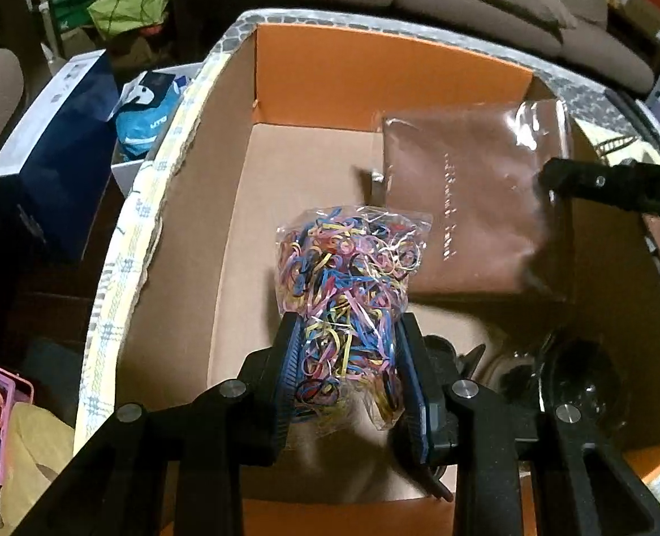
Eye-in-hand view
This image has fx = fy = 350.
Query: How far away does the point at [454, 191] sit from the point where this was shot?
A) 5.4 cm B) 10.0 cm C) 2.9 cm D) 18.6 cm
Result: D
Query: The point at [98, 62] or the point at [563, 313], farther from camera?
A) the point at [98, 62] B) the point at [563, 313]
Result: A
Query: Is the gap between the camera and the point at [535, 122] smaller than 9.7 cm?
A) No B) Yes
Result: A
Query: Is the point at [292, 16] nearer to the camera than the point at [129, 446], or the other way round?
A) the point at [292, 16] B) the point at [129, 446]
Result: B
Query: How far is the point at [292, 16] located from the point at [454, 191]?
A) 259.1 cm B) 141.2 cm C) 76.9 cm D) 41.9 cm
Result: D
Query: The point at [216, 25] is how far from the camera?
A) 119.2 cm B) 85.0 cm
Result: B
